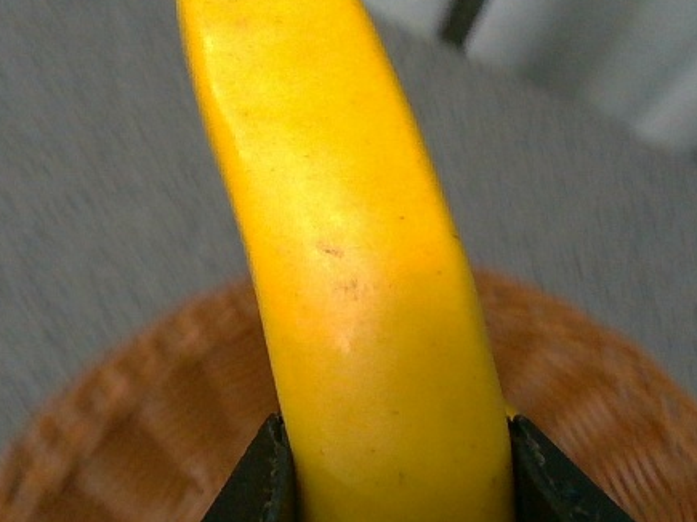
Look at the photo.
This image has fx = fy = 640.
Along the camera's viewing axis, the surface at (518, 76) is 381mm out.
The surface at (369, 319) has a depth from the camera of 82mm.
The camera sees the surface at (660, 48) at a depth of 362mm.
